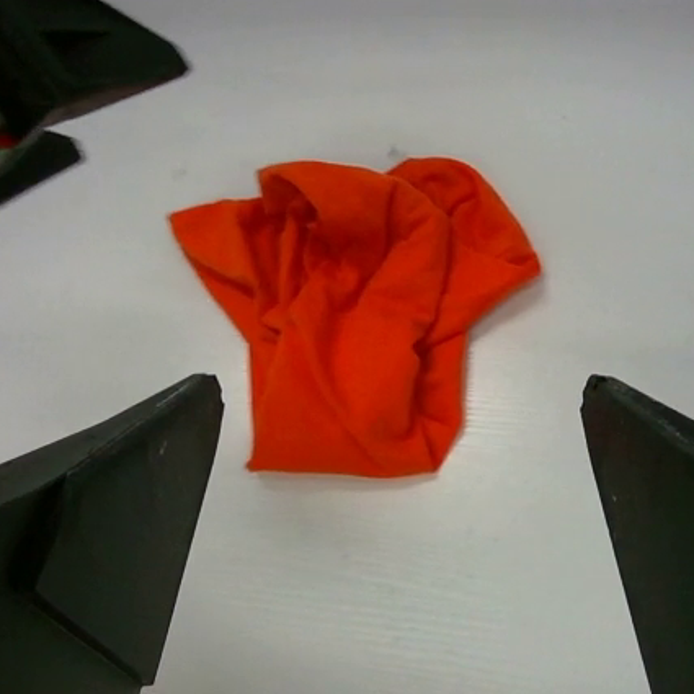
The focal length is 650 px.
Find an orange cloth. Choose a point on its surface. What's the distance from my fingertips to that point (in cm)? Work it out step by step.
Where the fingertips would meet: at (398, 389), depth ≈ 14.9 cm
Orange cloth: at (355, 276), depth ≈ 45.0 cm
Forward = object depth - fingertip depth = 45.0 - 14.9 = 30.1 cm
Right of the fingertips ≈ -3.0 cm
Down from the fingertips ≈ -3.7 cm
Distance = √(forward² + right² + down²) = √(30.1² + (-3.0)² + (-3.7)²) = 30.5 cm
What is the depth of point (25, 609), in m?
0.075
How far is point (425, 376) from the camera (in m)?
0.427
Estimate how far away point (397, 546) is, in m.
0.402
